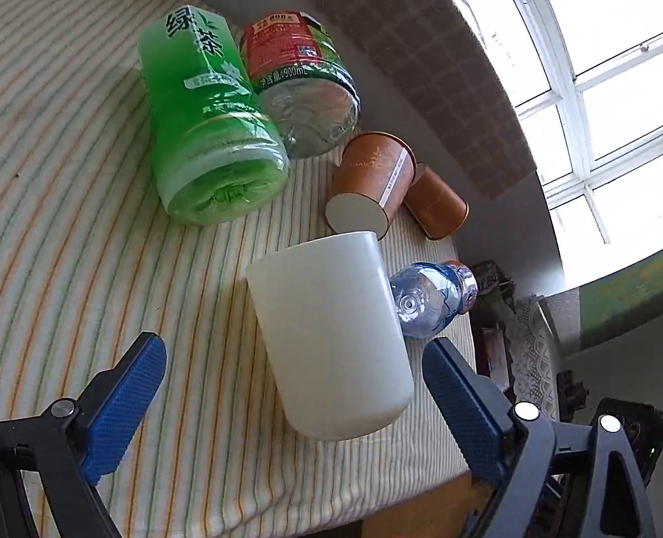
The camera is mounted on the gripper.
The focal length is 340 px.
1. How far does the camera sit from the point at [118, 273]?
Approximately 0.131 m.
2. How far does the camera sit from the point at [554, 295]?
Approximately 0.953 m.
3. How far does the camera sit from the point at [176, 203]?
Approximately 0.138 m.
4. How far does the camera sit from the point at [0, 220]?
Approximately 0.089 m.
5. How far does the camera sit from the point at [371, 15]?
Approximately 0.303 m.
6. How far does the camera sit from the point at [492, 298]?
Approximately 0.811 m.
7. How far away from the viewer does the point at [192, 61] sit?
Approximately 0.133 m.
